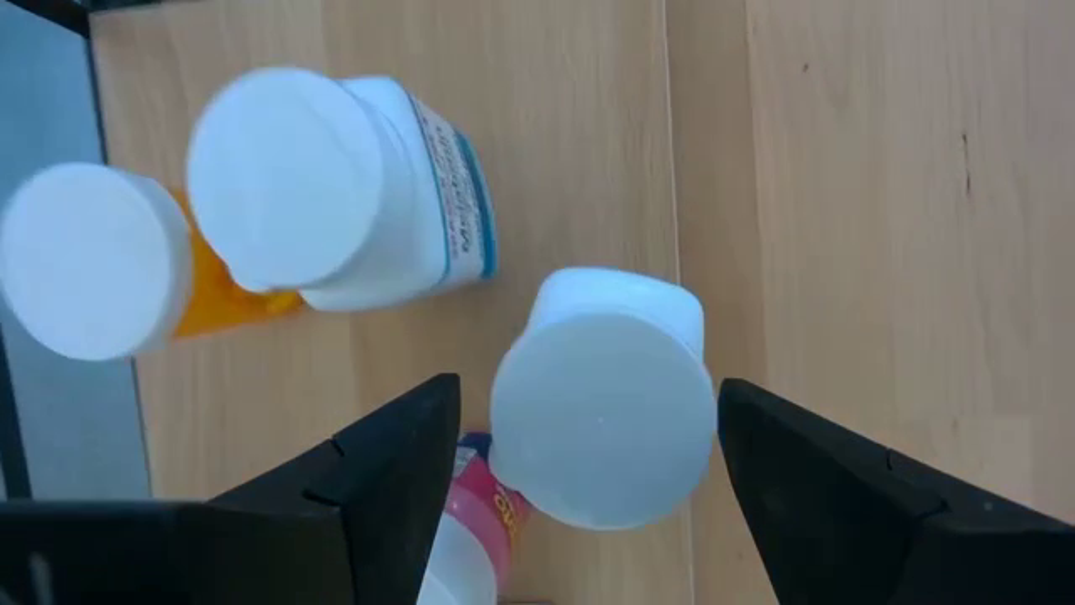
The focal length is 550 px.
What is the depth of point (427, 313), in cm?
18.4
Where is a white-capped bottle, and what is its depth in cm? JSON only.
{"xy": [605, 412], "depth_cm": 9.3}
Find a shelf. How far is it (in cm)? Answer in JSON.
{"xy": [807, 202], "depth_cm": 20.6}
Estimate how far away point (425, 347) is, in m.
0.18
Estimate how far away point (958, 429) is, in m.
0.20
